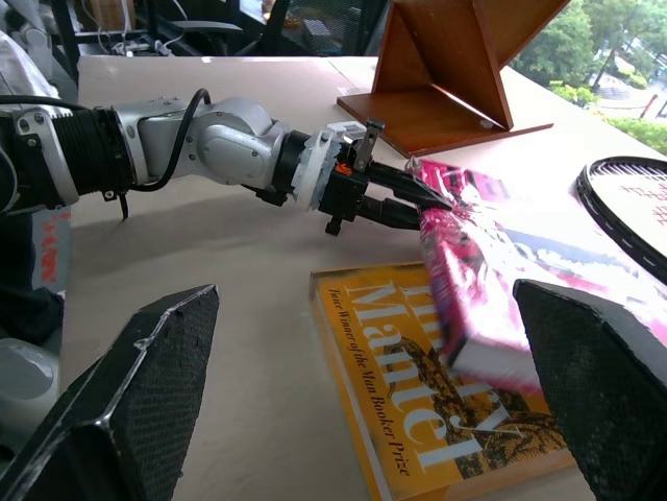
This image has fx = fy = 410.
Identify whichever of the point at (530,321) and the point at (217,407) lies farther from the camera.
Probably the point at (217,407).
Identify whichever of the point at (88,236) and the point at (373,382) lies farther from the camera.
Probably the point at (88,236).
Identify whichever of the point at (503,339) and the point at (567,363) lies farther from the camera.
Probably the point at (503,339).
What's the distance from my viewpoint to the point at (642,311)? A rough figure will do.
About 23 cm.
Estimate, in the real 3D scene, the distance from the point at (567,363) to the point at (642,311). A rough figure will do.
21 cm or so.
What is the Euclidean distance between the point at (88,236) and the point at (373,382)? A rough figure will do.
It's about 23 cm.
